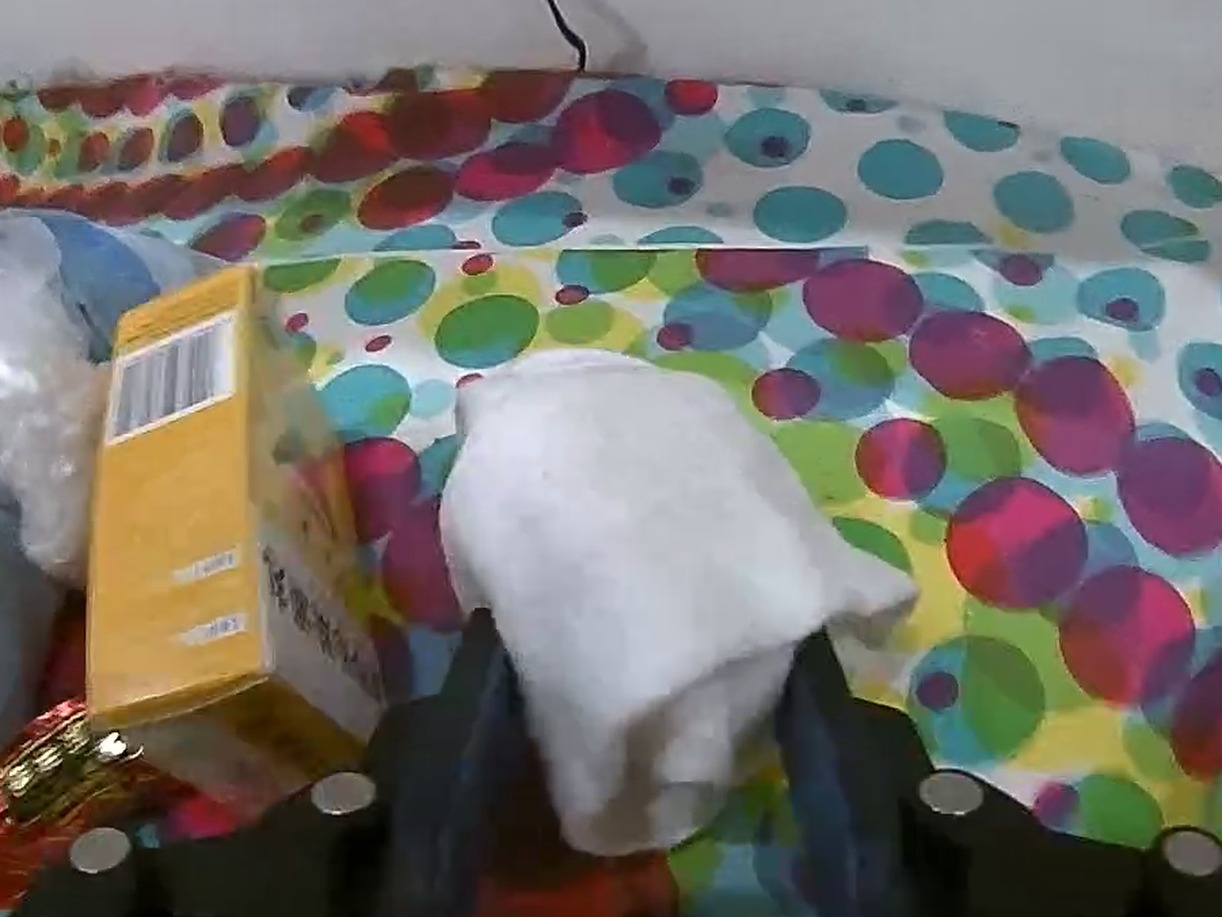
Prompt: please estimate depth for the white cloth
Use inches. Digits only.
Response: 4.1

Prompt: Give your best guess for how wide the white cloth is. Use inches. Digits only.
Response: 2.3

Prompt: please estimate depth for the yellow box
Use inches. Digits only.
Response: 3.6

